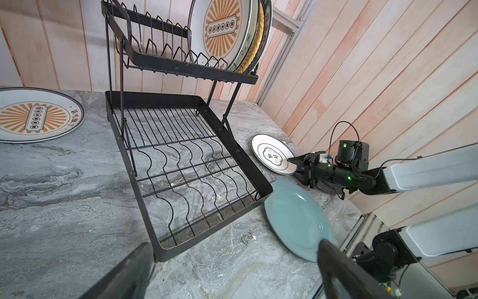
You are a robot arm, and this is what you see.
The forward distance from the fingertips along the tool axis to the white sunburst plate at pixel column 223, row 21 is 37.8 centimeters.
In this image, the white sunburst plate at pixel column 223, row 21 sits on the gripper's left.
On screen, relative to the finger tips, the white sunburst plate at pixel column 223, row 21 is higher.
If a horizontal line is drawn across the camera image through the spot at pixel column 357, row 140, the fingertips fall below it.
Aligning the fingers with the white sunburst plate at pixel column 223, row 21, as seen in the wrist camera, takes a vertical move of 16.5 centimeters up.
